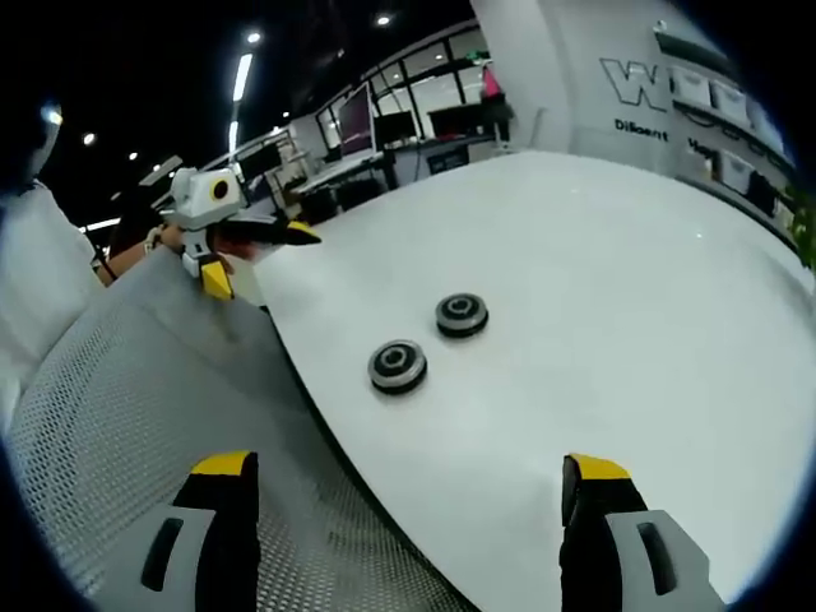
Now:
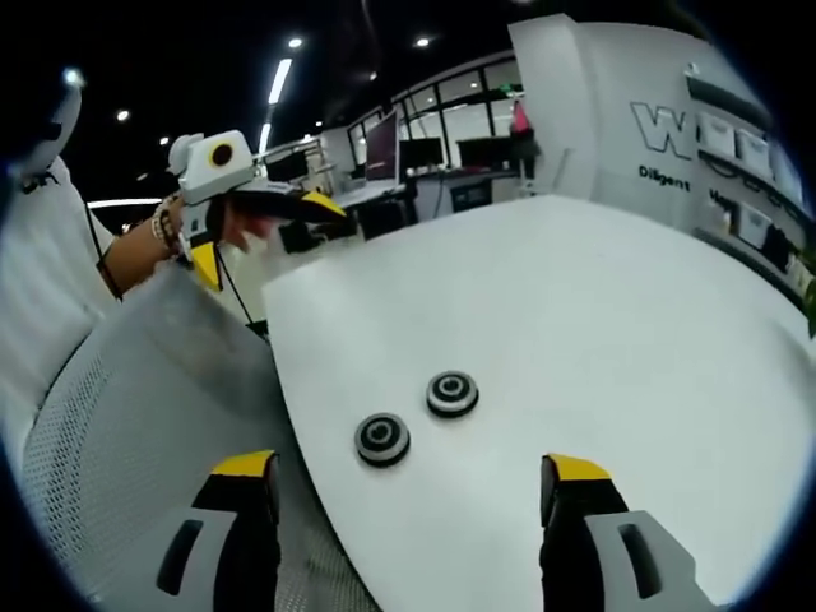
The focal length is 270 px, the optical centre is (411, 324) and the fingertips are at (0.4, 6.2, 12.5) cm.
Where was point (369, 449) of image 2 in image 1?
[384, 376]
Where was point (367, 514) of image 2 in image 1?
[390, 447]
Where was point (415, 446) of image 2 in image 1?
[431, 369]
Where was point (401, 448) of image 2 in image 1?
[417, 372]
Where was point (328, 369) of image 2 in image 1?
[330, 318]
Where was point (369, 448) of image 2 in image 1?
[383, 374]
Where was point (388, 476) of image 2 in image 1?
[406, 403]
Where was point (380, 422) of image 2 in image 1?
[393, 348]
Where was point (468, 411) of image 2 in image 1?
[479, 329]
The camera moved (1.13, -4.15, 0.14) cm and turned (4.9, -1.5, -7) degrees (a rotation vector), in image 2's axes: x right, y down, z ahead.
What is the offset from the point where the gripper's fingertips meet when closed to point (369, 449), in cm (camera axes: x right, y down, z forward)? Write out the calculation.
In image 1: (384, 376)
Lens distortion: too large to triangulate
Depth by eye ≈ 18.2 cm
Right of the camera ≈ -3.1 cm
Down from the camera ≈ 9.2 cm
Offset = (right, down, depth) − fingertips = (-3.1, 9.2, 18.2) − (0.4, 6.2, 12.5) = (-3.5, 3.0, 5.7) cm
If I closed now, would that point be between the fingertips? no
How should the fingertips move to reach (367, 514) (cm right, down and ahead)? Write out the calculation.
In image 1: (390, 447)
Lens distortion: too large to triangulate
Depth by eye ≈ 15.3 cm
Right of the camera ≈ -3.0 cm
Down from the camera ≈ 13.2 cm
Offset = (right, down, depth) − fingertips = (-3.0, 13.2, 15.3) − (0.4, 6.2, 12.5) = (-3.4, 7.0, 2.8) cm
If I closed now, would that point be between the fingertips? no
